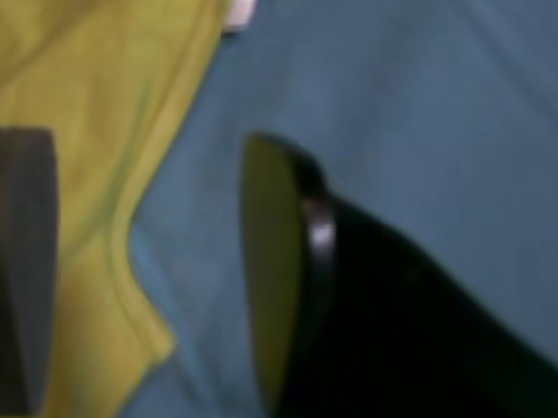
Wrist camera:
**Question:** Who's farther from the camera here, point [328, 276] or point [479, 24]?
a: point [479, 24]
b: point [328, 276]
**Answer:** a

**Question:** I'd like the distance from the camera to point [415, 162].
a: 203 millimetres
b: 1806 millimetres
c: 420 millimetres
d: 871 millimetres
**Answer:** a

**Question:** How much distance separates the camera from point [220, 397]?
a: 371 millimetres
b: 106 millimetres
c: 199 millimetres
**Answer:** c

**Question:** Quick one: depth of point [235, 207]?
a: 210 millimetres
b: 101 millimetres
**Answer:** a

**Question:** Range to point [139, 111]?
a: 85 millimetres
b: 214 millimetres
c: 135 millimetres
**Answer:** b

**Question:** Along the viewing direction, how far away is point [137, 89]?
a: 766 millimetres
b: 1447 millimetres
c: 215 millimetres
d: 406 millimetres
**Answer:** c

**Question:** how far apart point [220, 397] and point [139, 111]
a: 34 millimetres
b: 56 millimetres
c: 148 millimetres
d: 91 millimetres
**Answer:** d

